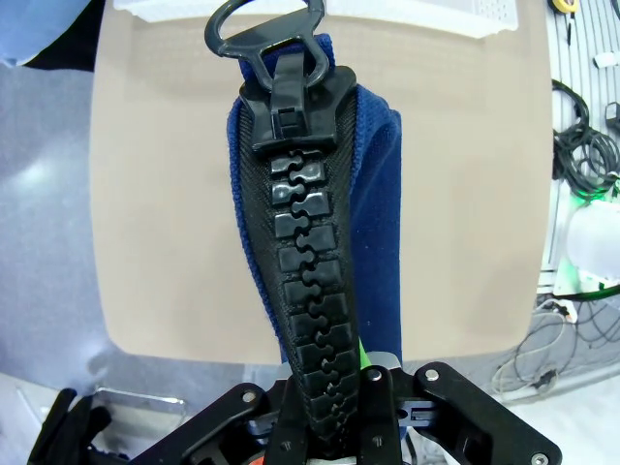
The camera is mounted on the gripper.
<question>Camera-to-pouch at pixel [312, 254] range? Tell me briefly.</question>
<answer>The camera is 0.079 metres from the pouch at pixel [312, 254].</answer>
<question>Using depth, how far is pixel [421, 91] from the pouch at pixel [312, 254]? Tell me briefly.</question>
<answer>Just about 0.360 metres.</answer>
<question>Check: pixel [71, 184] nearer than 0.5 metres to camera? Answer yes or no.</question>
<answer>no</answer>
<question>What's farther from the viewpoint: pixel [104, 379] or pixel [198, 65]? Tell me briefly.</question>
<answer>Pixel [104, 379] is deeper.</answer>
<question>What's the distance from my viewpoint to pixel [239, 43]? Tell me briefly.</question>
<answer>Pixel [239, 43] sits about 0.094 metres away.</answer>
